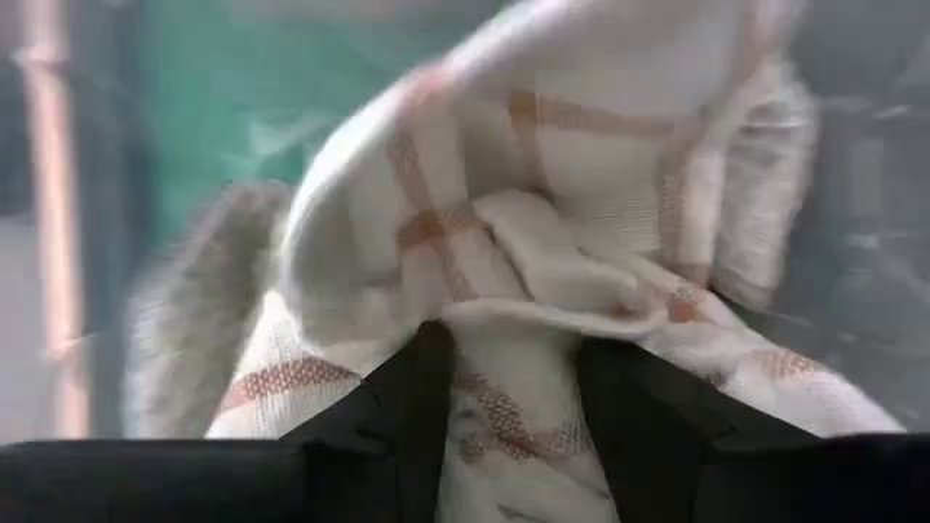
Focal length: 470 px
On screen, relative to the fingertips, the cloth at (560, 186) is higher.
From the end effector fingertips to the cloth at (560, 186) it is 3.9 centimeters.
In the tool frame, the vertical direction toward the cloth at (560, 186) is up.
